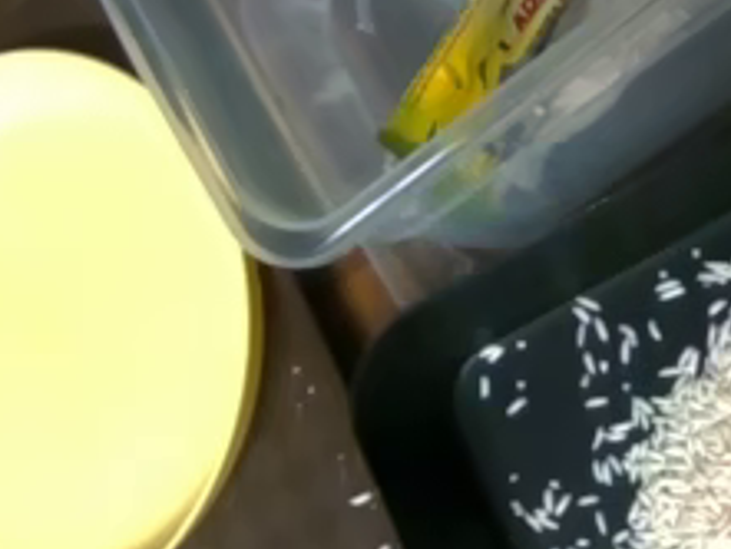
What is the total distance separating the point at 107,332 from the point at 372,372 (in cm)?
11.3

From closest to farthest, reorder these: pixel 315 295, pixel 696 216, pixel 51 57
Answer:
pixel 696 216 < pixel 315 295 < pixel 51 57

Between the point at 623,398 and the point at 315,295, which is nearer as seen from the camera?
the point at 623,398

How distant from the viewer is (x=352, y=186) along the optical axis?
11.79 inches

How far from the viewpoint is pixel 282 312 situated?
1.111 feet

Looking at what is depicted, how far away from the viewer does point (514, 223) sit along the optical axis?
0.954ft

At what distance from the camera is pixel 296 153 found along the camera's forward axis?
0.861 ft

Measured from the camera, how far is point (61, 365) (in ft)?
1.25

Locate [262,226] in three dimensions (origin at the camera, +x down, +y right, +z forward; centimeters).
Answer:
(-1.0, -1.9, 22.7)

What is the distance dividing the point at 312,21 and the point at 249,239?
13.3cm

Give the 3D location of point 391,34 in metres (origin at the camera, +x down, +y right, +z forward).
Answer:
(-0.071, 0.009, 0.328)

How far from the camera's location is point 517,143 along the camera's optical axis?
0.718 ft

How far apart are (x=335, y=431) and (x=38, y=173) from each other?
0.471ft

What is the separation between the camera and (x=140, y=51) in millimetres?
246

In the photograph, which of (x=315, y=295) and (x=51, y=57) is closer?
(x=315, y=295)

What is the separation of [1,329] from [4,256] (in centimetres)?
2.5

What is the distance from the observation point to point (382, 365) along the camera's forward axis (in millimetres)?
298

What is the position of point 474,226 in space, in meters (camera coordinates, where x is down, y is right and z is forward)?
(-0.013, 0.030, 0.286)

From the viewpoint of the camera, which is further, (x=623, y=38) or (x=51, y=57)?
(x=51, y=57)

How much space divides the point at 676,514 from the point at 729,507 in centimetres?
1.5

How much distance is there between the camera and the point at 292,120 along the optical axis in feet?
0.96

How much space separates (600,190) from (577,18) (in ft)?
0.16

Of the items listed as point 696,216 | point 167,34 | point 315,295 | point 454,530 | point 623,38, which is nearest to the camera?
point 623,38
